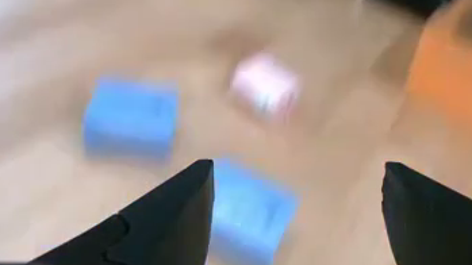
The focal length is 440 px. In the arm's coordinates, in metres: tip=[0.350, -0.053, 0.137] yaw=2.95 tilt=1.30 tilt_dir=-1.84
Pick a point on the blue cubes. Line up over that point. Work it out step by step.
Blue cubes: pixel (252, 214)
Going straight down, the gripper lands: below the picture
Gap right in the picture ≈ 0.019 m
Gap up in the picture ≈ 0.086 m
Picture right, in the arm's axes = (cos(yaw), sin(yaw)) = (cos(2.95), sin(2.95)) = (-0.982, 0.190)
Picture up, in the arm's axes = (-sin(yaw), cos(yaw)) = (-0.190, -0.982)
Move = gap right × picture right + gap up × picture up = 0.019 × (-0.982, 0.190) + 0.086 × (-0.190, -0.982) = (-0.035, -0.081) m
New position = tip + move = (0.350, -0.053) + (-0.035, -0.081) = (0.315, -0.134) m
Distance to move = √((-0.035)² + (-0.081)²) = 0.088 m
Lined up before moving (within 0.02 m)? 0.088 ≥ 0.02, so no
